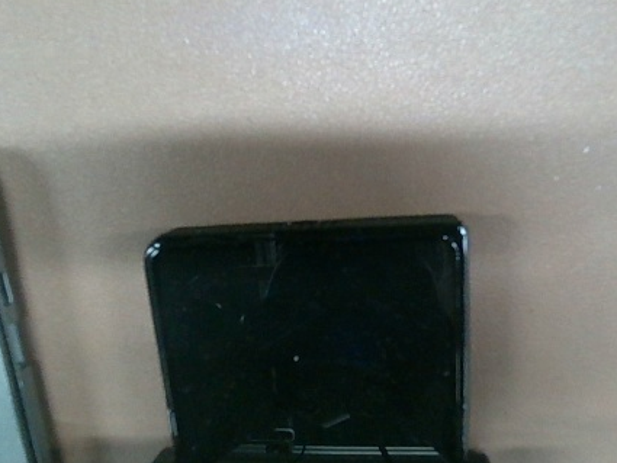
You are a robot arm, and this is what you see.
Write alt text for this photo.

A glossy black object with rounded corners rests against a plain tan surface, with part of a grey object at the left edge.

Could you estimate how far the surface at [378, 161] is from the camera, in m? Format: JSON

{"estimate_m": 0.129}

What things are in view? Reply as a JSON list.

["glossy black object with rounded corners", "tan surface", "partly visible grey object at the left edge"]

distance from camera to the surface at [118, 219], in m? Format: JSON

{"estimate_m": 0.139}

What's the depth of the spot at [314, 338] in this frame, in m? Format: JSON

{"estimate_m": 0.124}

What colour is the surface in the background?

The surface is a light tan or beige.

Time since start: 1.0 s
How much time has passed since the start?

1.0 s

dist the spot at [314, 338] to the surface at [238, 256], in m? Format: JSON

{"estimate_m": 0.025}

